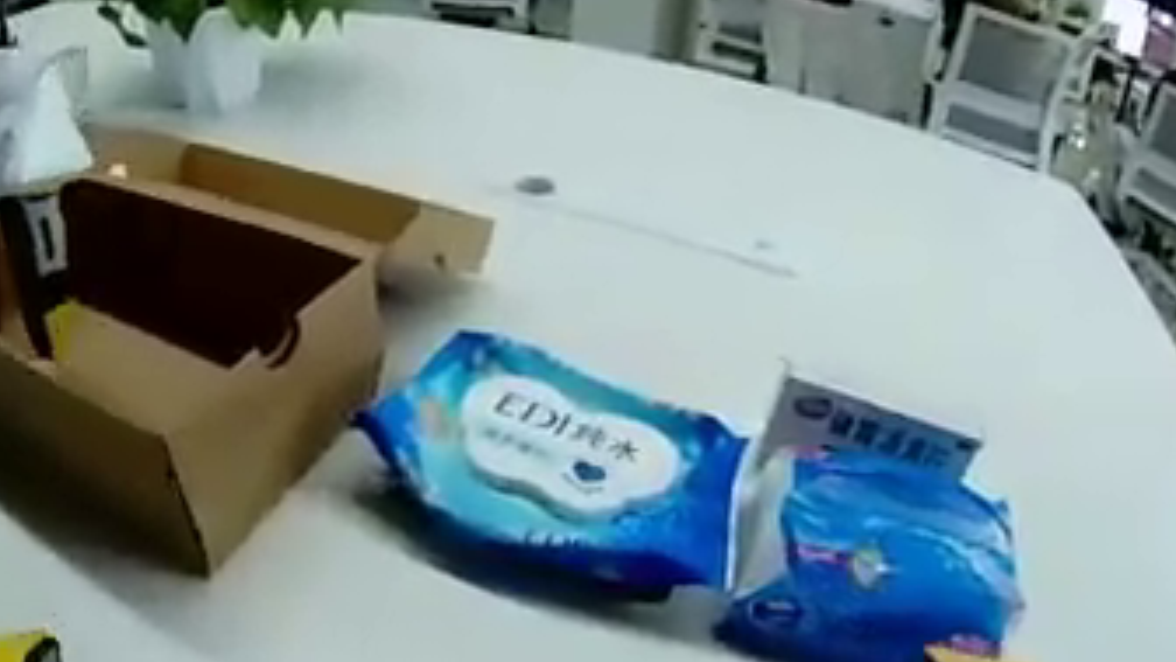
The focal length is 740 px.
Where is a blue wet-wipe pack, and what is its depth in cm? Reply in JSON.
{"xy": [544, 467], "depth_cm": 32.9}
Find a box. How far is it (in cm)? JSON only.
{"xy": [225, 338], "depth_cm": 44.1}
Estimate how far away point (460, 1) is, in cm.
336.4
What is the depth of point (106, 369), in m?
0.418
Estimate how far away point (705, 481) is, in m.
0.327
